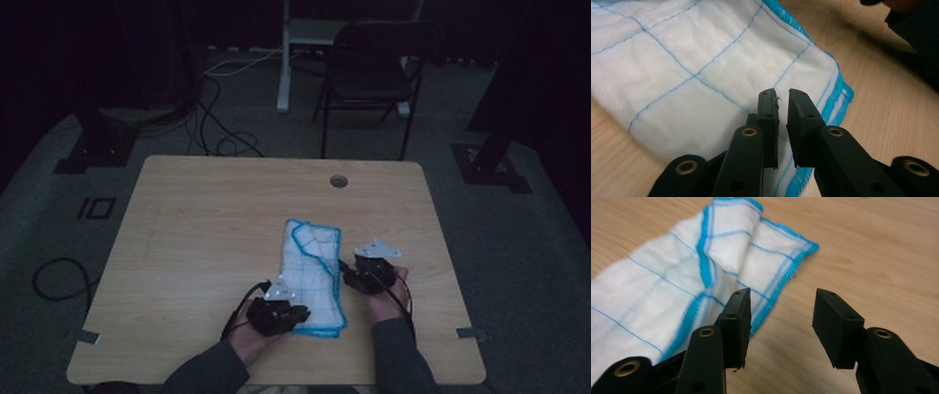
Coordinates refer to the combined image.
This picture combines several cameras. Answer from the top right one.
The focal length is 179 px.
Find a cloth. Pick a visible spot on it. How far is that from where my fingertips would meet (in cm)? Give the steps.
Where the fingertips would meet: at (780, 110), depth: about 11.4 cm
Cloth: at (693, 62), depth: about 13.3 cm
Forward = object depth - fingertip depth = 13.3 - 11.4 = 1.9 cm
Right of the fingertips: about -6.3 cm
Down from the fingertips: about -3.5 cm
Distance = sqrt(forward^2 + right^2 + down^2) = sqrt(1.9^2 + (-6.3)^2 + (-3.5)^2) = 7.5 cm
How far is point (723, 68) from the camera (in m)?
0.136
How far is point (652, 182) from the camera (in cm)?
9.0
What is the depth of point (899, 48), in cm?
20.8
